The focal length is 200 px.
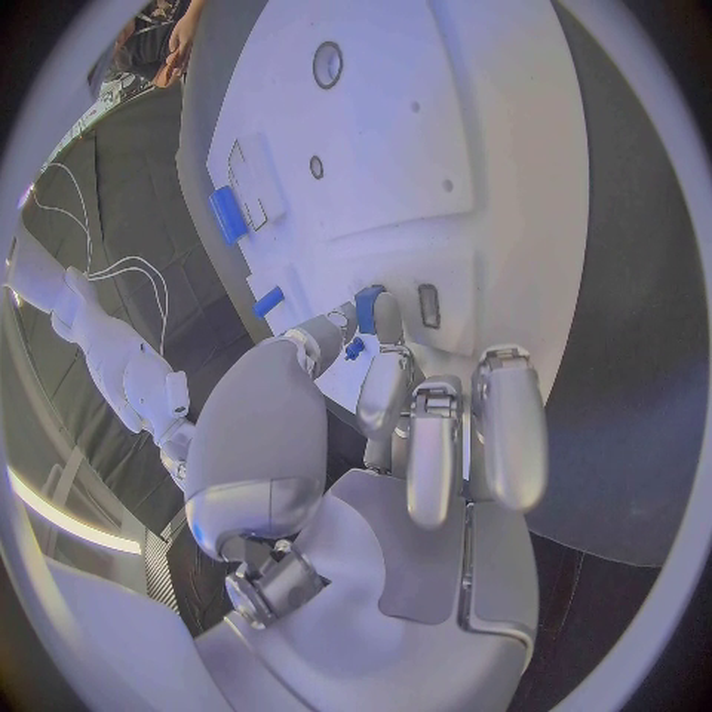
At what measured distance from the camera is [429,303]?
0.11 m

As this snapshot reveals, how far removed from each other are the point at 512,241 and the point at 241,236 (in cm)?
27.9

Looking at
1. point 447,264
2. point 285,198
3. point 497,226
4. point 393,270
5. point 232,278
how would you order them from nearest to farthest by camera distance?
point 497,226, point 447,264, point 393,270, point 285,198, point 232,278

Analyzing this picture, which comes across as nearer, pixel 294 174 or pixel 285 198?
pixel 294 174

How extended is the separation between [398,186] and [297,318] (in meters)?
0.18

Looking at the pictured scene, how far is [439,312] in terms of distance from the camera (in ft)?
0.35

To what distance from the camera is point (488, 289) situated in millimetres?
87

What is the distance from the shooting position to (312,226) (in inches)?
5.62

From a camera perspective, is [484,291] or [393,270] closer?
[484,291]

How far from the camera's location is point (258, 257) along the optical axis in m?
0.24

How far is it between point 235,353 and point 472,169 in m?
1.26

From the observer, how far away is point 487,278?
3.32 inches

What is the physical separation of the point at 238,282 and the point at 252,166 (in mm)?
333

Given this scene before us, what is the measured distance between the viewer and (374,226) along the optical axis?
10.4 cm

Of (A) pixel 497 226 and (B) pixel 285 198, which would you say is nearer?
(A) pixel 497 226

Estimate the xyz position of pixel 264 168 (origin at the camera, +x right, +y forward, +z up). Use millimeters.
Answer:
(-77, 128, 124)

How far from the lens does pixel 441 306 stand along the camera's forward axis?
10.5 centimetres

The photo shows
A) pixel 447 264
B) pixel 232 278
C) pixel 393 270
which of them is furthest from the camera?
pixel 232 278

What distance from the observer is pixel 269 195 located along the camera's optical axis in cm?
14.0

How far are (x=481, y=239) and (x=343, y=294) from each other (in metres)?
0.11

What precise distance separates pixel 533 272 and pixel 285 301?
9.19 inches

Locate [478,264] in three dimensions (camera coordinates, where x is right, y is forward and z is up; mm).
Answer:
(57, 84, 36)

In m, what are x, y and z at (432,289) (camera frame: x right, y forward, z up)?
(0.039, 0.102, 0.029)
